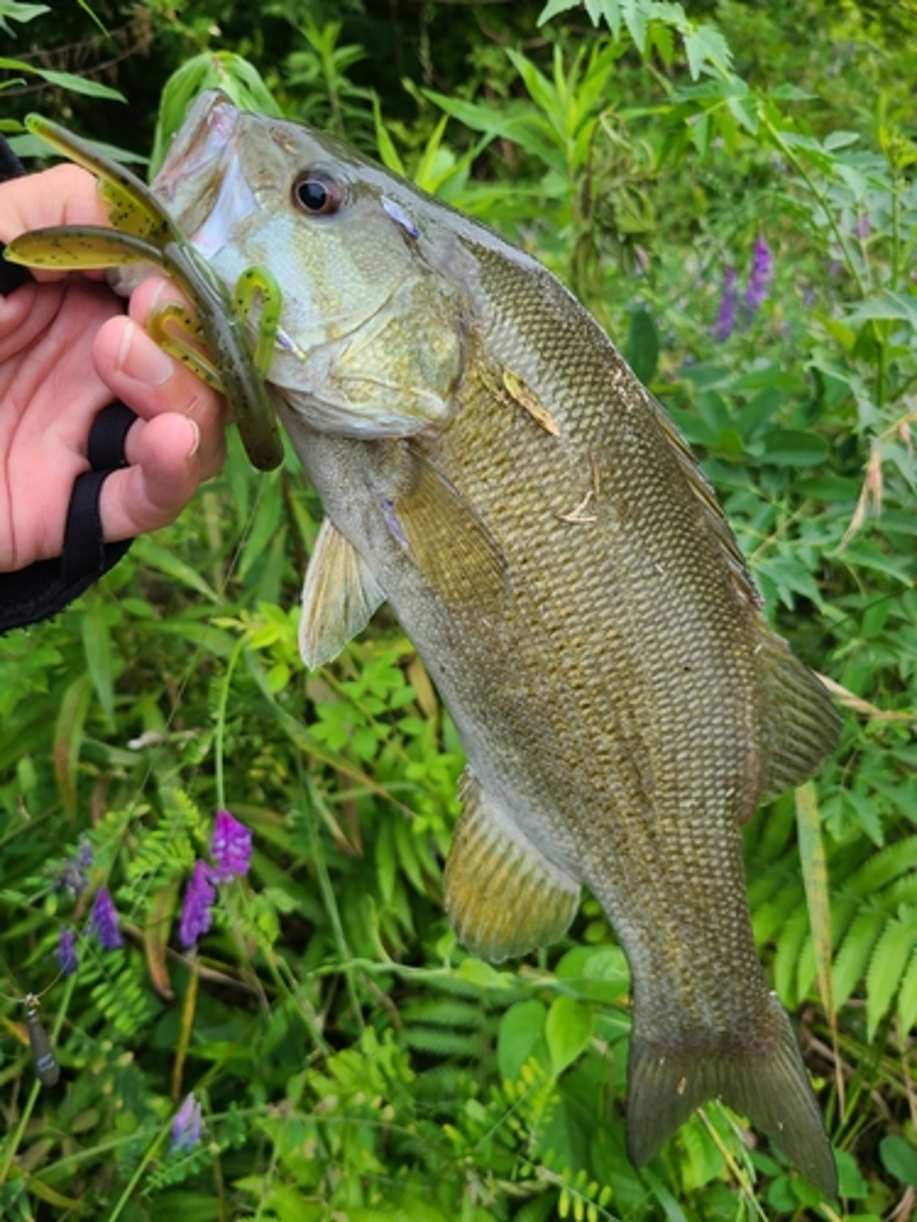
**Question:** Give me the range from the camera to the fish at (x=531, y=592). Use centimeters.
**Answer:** 45.9 cm, roughly.

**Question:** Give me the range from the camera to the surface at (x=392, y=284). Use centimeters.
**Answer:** 44.7 cm, roughly.

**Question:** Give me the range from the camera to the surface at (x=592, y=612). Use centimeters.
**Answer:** 46.1 cm, roughly.

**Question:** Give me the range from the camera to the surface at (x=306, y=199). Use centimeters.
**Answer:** 44.1 cm, roughly.

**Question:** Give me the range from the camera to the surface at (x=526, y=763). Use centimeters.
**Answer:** 48.2 cm, roughly.

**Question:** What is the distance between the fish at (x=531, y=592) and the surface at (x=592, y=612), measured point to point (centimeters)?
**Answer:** I get 1.8 cm.

